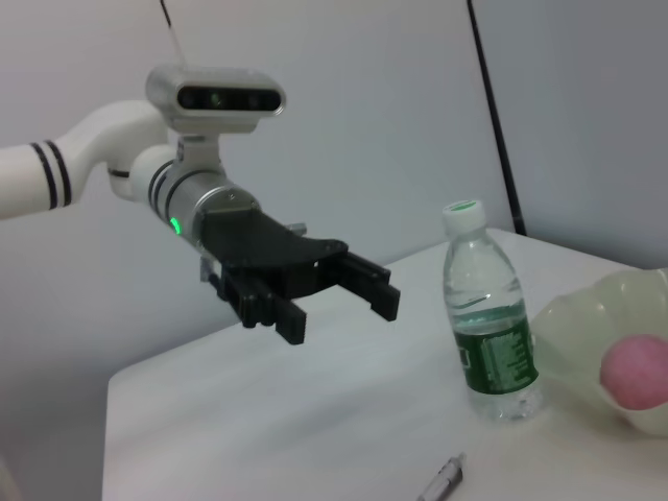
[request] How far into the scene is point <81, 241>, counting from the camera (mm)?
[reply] 804 mm from the camera.
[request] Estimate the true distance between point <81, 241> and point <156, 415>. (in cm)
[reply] About 25.6 cm apart.
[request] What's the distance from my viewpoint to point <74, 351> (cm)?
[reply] Point <74, 351> sits about 83.4 cm away.
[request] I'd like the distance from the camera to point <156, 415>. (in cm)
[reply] Estimated at 68.9 cm.
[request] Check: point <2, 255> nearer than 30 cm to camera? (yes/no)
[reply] no
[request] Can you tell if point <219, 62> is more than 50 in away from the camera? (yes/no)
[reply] no
